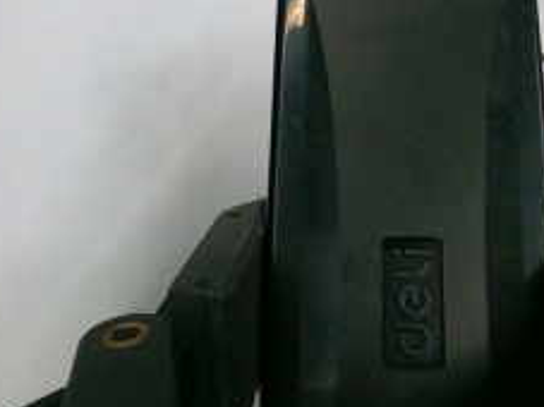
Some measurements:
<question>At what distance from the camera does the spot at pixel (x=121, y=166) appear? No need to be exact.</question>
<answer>The camera is separated from the spot at pixel (x=121, y=166) by 20 cm.</answer>
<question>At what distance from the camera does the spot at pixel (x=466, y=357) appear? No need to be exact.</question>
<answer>The camera is separated from the spot at pixel (x=466, y=357) by 7 cm.</answer>
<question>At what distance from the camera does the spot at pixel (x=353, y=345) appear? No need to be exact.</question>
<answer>The camera is separated from the spot at pixel (x=353, y=345) by 7 cm.</answer>
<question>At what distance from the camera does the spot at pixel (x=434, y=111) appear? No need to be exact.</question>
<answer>The camera is separated from the spot at pixel (x=434, y=111) by 8 cm.</answer>
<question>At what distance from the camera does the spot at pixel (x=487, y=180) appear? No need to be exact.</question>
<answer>The camera is separated from the spot at pixel (x=487, y=180) by 8 cm.</answer>
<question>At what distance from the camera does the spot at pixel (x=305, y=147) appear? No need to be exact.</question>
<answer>The camera is separated from the spot at pixel (x=305, y=147) by 8 cm.</answer>
